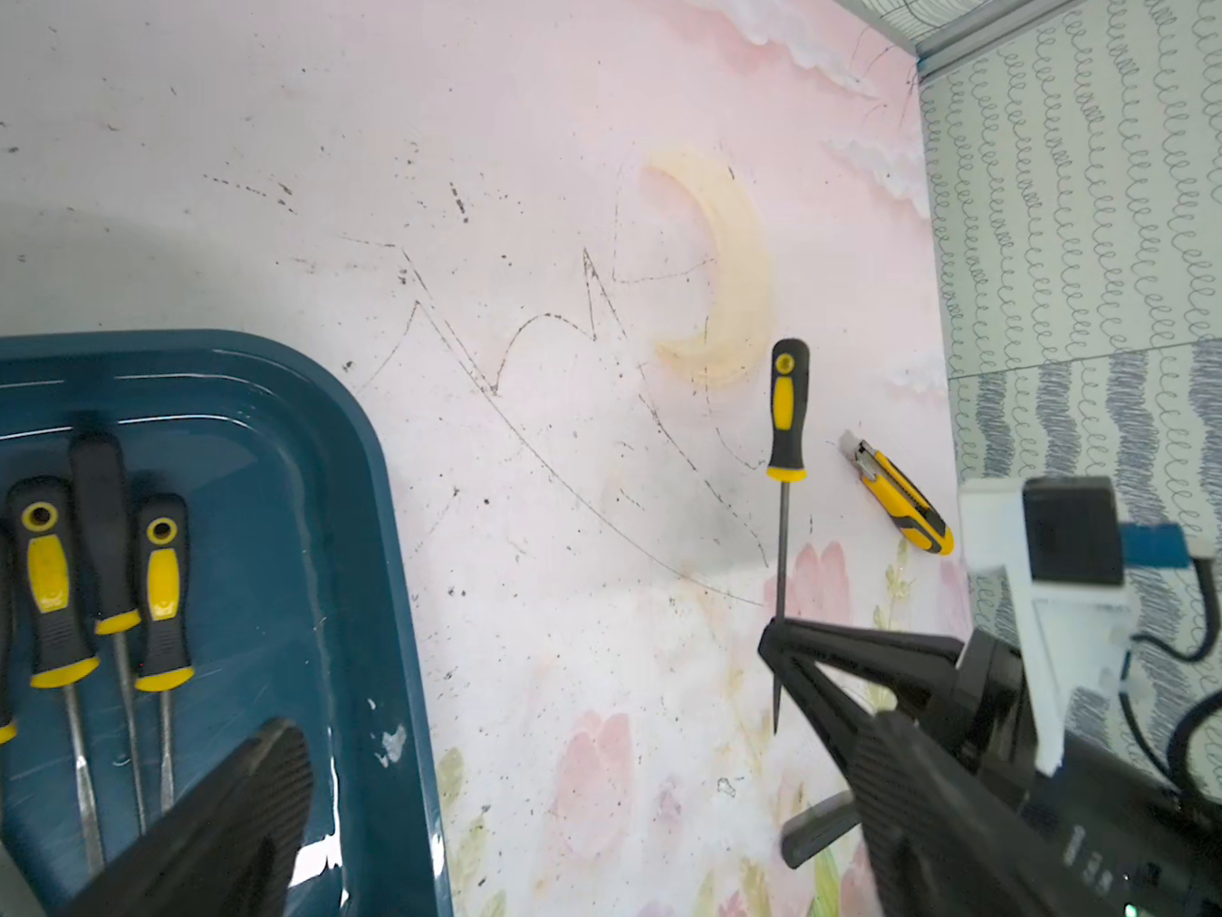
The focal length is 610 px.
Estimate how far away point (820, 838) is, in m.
0.407
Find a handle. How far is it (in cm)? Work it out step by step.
Pixel: (66, 659)
Edges: (38, 477), (65, 684)
Size in the image = √((65 - 38)² + (684 - 477)²) = 209 px
Real size ≈ 6.2 cm
Depth = focal length × real size / size in the image = 610 × 6.2 / 209 = 18.1 cm
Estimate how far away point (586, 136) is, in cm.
36.3
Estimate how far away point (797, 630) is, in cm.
28.0
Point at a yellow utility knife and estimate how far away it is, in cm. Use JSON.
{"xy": [899, 497], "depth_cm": 50.2}
